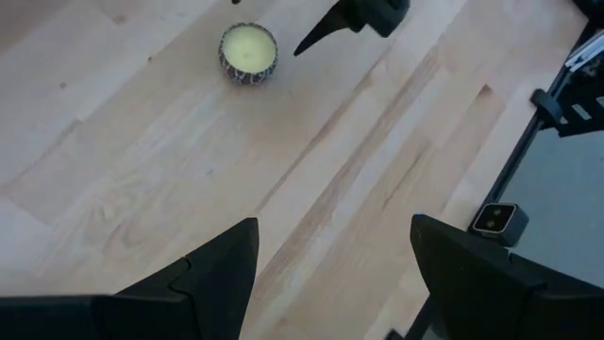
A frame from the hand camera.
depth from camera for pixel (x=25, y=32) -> Depth: 29.7 centimeters.
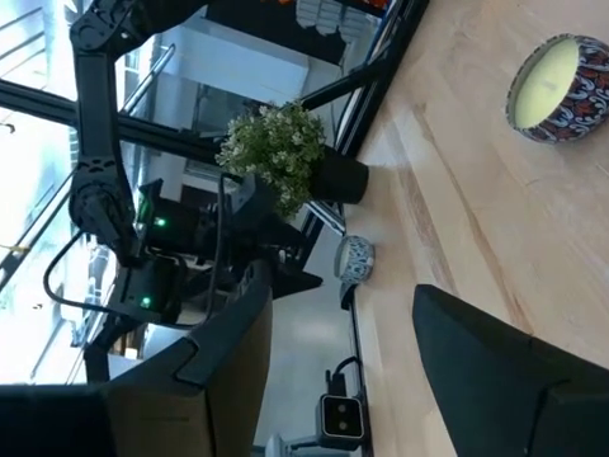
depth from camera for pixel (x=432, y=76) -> Depth: 49.4 centimeters.
